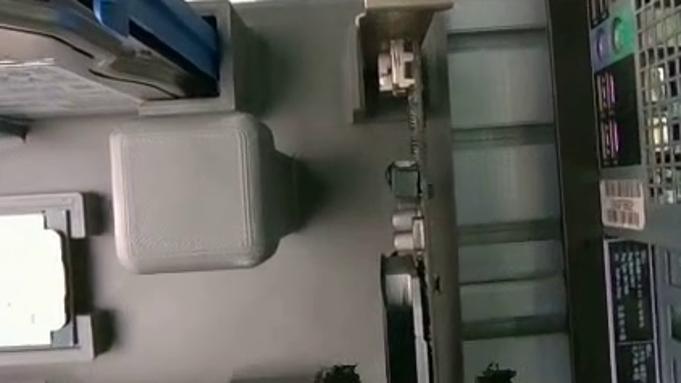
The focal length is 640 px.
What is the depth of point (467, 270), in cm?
26.4
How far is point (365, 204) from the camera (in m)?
0.26
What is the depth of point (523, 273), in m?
0.26
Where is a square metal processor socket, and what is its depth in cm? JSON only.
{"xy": [10, 311], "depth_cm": 23.9}
